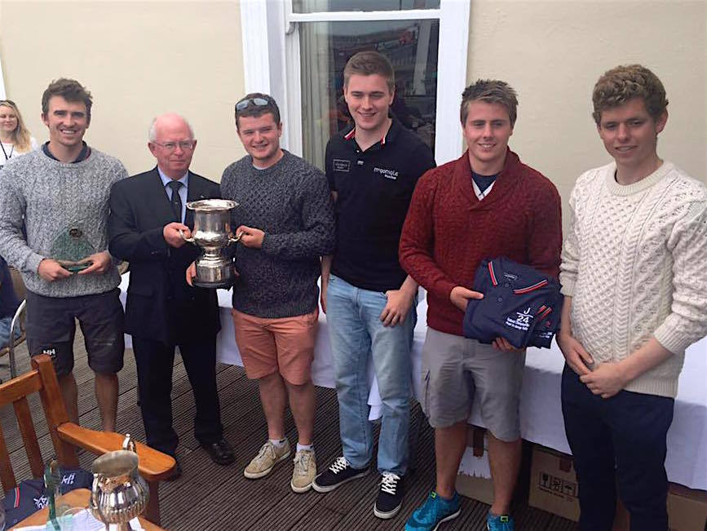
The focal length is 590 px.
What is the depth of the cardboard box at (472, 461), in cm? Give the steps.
Edges: (476, 427), (476, 501)
Real size ~ 33.3 cm
Size in the image = 501 - 427 = 74 px
Depth = focal length * real size / size in the image = 590 * 33.3 / 74 = 265.5 cm
